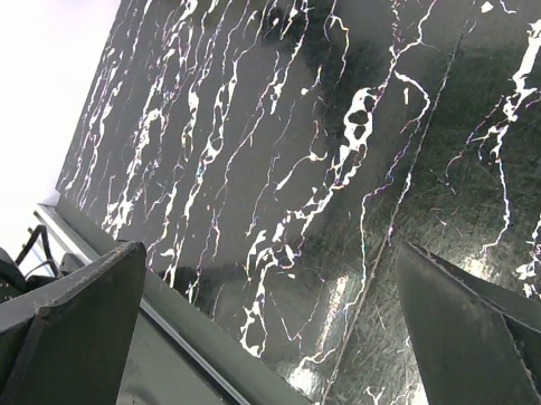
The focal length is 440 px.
what depth is the point at (415, 347) at
Report lengths in cm.
Answer: Close to 13 cm.
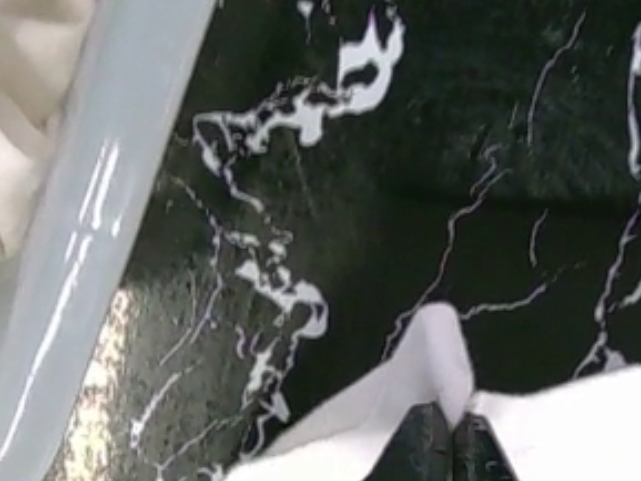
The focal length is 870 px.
what depth is the point at (313, 236) at
Report lengths in cm.
Answer: Close to 26 cm.
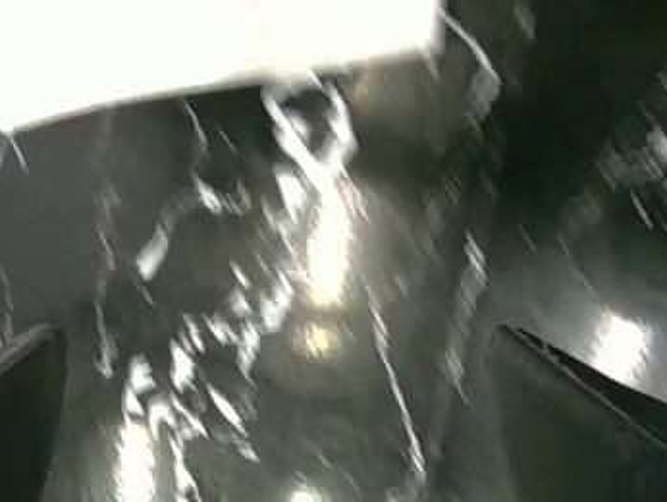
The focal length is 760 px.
what depth is the point at (24, 188) at
Report lengths in cm.
Answer: Close to 25 cm.
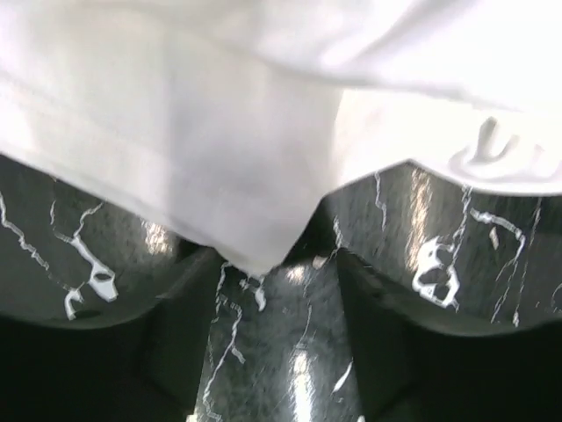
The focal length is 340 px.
what depth is the point at (288, 159) at
Report lengths in cm.
Answer: Close to 14 cm.
